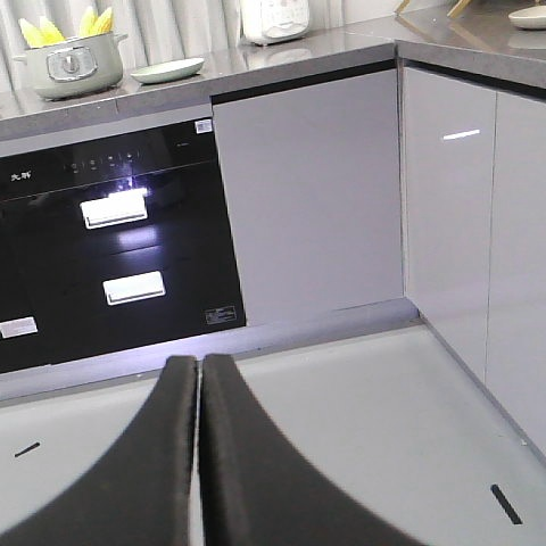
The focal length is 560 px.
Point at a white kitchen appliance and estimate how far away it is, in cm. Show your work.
Location: (272, 22)
Edges: (242, 22), (308, 22)
Apparent size = 308 - 242 = 66 px
Real size ≈ 20.8 cm
Depth = focal length * real size / apparent size = 560 * 20.8 / 66 = 176.5 cm
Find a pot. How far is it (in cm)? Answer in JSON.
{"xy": [72, 67], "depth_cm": 140.1}
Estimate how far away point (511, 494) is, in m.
1.107
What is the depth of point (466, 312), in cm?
126.5
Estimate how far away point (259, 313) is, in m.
1.655
